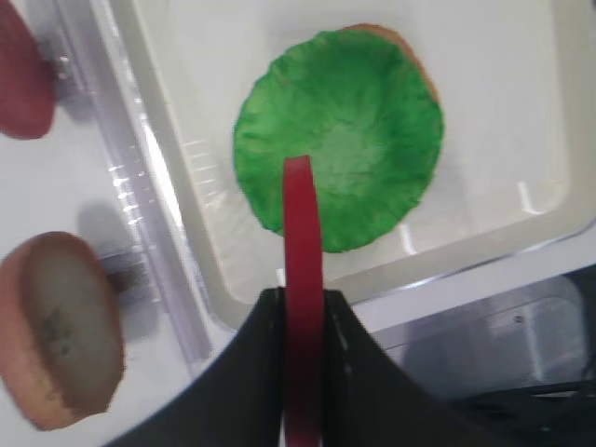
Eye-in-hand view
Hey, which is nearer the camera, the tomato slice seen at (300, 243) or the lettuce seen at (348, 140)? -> tomato slice
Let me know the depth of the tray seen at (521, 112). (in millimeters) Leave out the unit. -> 281
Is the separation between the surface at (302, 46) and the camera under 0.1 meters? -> no
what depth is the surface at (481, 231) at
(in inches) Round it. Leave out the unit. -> 12
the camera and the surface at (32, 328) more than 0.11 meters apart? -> yes
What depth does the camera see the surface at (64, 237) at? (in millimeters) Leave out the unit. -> 240
